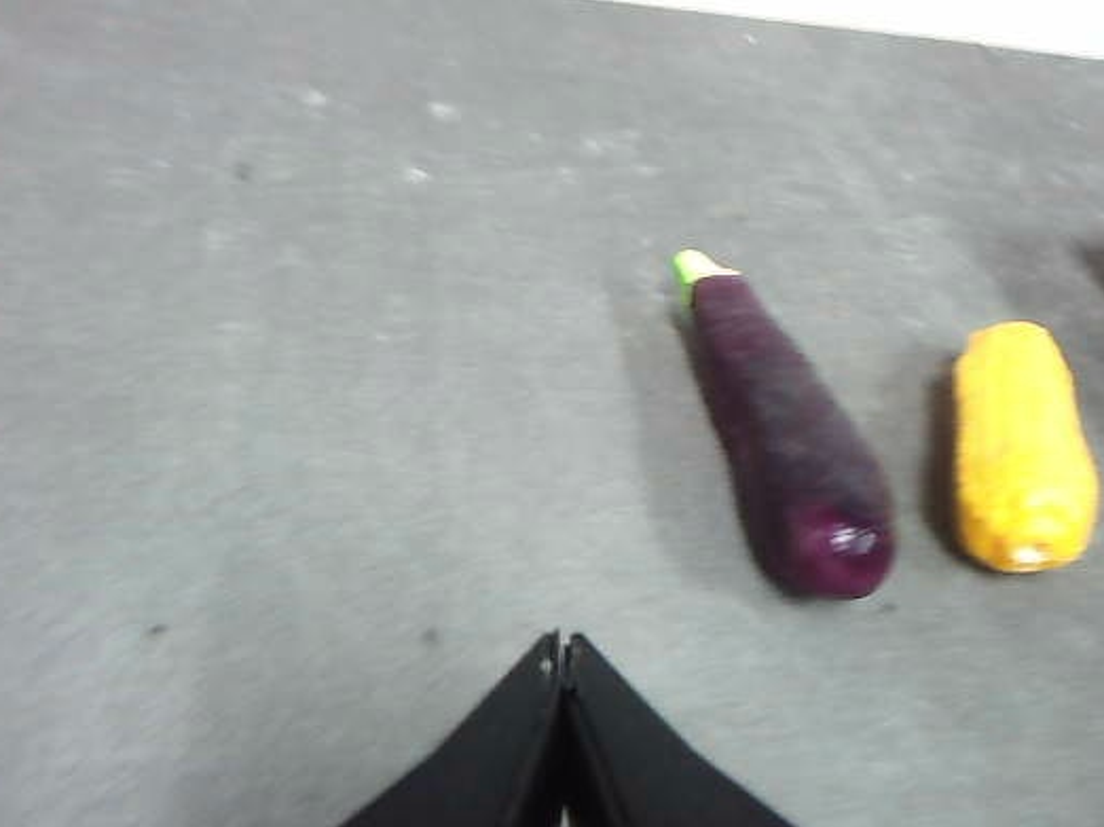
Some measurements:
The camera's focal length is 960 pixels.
The width of the eggplant is 4.4 cm.
From the viewpoint of this photo, the eggplant is 29.3 cm away.
